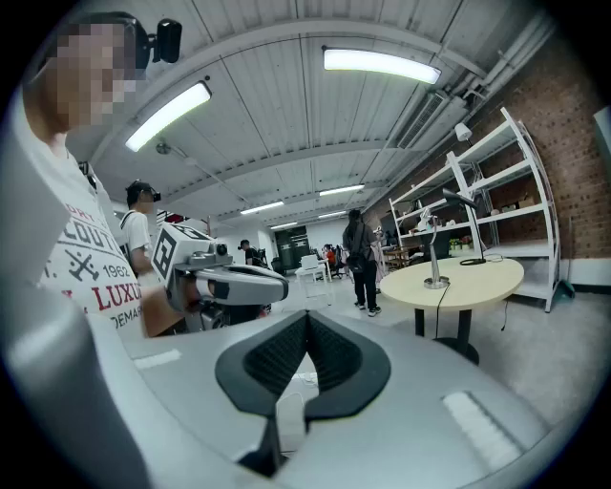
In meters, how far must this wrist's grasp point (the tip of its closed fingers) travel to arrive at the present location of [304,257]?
2.669

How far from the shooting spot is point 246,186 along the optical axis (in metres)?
3.121

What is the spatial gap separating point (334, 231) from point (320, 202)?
1.120m

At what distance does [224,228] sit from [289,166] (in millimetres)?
3587

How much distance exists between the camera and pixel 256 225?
473.8cm

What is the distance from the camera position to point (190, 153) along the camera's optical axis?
162.2 cm

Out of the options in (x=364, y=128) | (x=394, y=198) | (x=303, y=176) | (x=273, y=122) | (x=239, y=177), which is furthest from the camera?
(x=394, y=198)

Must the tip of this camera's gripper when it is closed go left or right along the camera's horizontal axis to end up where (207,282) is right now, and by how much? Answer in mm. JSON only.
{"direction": "left", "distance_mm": 113}

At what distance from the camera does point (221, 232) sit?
4.852m

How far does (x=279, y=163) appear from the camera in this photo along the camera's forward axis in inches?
90.08

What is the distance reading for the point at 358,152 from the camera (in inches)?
90.12

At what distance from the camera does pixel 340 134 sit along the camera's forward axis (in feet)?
6.659

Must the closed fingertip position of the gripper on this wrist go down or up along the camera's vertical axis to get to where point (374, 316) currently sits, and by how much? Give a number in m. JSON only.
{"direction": "down", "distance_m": 1.046}

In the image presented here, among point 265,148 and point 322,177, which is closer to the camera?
point 265,148

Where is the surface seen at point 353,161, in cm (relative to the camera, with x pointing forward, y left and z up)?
(292.7, -101.8, 178.5)

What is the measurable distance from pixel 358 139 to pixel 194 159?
2.686 m

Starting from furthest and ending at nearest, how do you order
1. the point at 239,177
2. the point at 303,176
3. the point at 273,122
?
the point at 303,176 > the point at 239,177 > the point at 273,122

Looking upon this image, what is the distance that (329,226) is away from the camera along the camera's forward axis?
5.066 m

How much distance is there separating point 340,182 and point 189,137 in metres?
3.587

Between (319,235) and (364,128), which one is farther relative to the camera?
(319,235)

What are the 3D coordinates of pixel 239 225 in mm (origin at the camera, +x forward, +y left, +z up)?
(4804, 2452, 544)

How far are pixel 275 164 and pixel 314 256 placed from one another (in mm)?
1856

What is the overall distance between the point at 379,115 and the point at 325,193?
207.7 centimetres

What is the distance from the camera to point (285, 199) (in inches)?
168.76

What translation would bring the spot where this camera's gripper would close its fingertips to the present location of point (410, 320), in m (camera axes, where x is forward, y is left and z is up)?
(1.369, -1.299, -0.956)

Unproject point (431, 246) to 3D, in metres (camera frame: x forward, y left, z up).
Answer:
(0.659, -0.688, -0.032)

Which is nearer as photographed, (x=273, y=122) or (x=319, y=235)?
(x=273, y=122)
